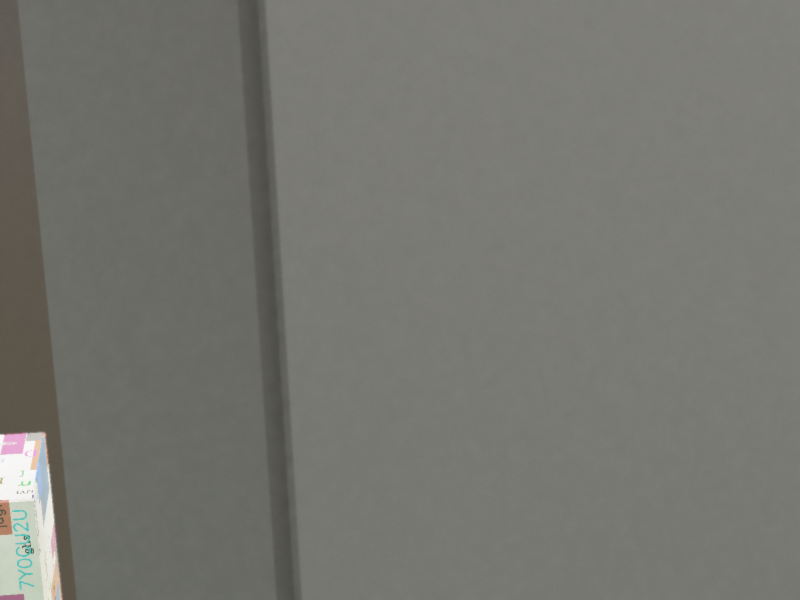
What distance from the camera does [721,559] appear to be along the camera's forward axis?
46.6 cm

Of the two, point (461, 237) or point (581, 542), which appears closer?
point (461, 237)

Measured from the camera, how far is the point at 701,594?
0.47m

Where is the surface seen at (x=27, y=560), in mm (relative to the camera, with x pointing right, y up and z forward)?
(-145, -101, 919)

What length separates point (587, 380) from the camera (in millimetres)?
443

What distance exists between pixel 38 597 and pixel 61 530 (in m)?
1.94

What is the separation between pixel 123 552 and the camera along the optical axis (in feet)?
1.95

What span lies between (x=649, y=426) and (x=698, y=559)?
3.2 cm

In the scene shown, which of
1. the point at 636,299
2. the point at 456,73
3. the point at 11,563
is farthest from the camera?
the point at 11,563

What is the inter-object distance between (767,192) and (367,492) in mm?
94

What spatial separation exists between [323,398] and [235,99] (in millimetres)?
56

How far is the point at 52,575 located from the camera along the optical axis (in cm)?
96.5

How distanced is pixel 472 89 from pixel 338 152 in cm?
2.6

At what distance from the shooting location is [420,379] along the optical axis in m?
0.43

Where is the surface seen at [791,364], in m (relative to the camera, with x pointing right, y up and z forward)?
(0.076, -0.012, 0.457)

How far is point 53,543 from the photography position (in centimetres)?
97.7

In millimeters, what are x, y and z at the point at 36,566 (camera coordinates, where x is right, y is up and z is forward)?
(-142, -104, 921)

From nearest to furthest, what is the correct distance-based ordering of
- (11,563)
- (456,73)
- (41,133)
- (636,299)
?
(456,73) < (636,299) < (41,133) < (11,563)

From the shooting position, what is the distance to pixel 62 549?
9.347 ft

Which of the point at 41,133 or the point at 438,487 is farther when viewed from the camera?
the point at 41,133

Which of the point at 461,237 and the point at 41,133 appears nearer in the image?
the point at 461,237

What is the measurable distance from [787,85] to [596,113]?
0.126ft

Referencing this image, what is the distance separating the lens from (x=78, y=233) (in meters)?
0.58
